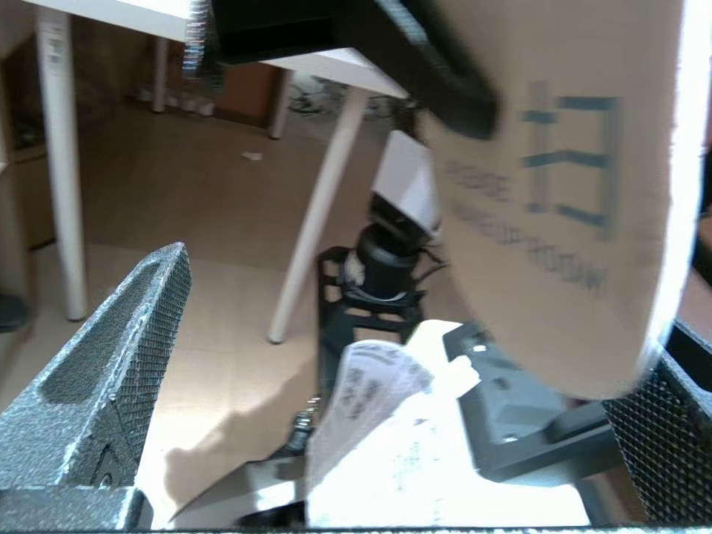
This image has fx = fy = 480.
nearer to lens (the point at column 488, row 503 / the point at column 86, row 39): The point at column 488, row 503
the point at column 308, row 366 distance to camera: 120.1 cm
farther from viewpoint the point at column 509, row 463 vs the point at column 338, row 510: The point at column 338, row 510
the point at column 274, row 486 depth: 71.4 cm
the point at column 488, row 503 distance from the point at column 86, row 39: 161.1 cm
